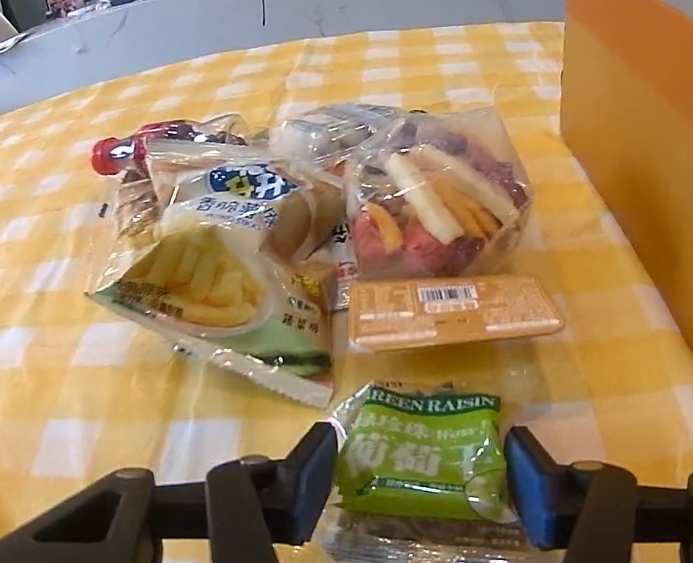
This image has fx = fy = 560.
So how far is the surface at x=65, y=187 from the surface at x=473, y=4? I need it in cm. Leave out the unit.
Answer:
141.5
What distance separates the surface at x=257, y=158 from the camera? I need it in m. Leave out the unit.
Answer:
0.243
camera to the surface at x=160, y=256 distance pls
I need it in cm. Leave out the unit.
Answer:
20.1
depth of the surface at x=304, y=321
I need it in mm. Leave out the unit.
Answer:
200
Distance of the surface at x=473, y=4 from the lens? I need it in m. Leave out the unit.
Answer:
1.455
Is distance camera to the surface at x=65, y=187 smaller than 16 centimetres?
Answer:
No.
